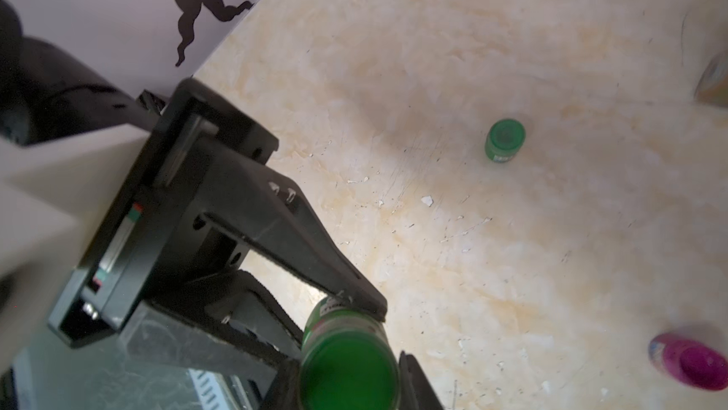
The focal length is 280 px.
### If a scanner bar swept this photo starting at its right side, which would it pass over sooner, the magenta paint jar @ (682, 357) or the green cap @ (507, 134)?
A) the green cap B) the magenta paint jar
B

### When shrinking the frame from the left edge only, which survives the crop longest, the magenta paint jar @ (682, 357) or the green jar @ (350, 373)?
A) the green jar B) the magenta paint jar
B

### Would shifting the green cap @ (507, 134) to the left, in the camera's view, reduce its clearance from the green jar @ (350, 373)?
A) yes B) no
A

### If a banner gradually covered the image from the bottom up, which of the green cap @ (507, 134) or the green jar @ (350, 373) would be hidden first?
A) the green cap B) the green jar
B

